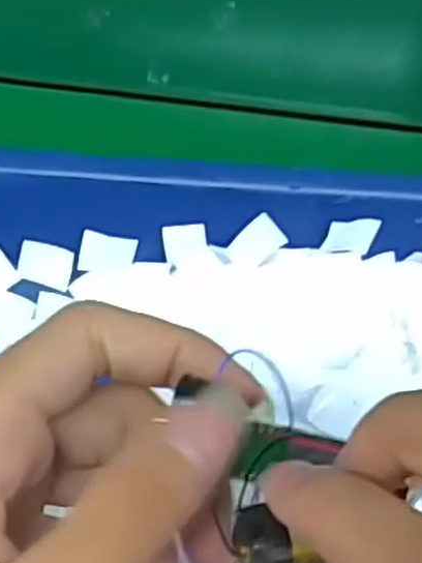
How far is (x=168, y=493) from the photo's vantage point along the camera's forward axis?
0.150 m

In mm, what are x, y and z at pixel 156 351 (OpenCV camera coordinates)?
(-13, 16, 181)

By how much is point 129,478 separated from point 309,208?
15.5cm

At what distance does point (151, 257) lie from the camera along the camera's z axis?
0.958 feet

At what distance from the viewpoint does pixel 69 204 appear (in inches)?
11.13

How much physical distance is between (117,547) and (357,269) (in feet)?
0.579

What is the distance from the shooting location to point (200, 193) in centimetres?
28.0

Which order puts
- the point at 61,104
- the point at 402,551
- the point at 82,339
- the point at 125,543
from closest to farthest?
the point at 402,551 → the point at 125,543 → the point at 82,339 → the point at 61,104

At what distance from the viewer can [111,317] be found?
0.179 meters

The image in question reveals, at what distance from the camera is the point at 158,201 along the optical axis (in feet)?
0.926

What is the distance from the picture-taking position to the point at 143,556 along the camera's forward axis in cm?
14.6

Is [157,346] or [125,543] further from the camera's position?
[157,346]

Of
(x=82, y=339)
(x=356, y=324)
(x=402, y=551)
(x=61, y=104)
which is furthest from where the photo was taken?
(x=61, y=104)

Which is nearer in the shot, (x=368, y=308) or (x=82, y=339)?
(x=82, y=339)

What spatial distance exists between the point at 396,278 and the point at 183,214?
0.273ft

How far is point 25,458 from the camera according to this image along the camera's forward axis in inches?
6.20

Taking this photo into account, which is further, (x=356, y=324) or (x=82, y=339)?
(x=356, y=324)

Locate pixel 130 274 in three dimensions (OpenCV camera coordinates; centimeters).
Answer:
(-3.0, -0.2, 29.3)

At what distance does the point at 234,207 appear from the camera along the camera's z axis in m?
0.282

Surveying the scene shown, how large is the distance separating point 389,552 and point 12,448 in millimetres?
77

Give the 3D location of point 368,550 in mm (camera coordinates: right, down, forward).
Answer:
(27, 45, 126)

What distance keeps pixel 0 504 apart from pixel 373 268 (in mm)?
185

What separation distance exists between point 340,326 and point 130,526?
0.163 meters
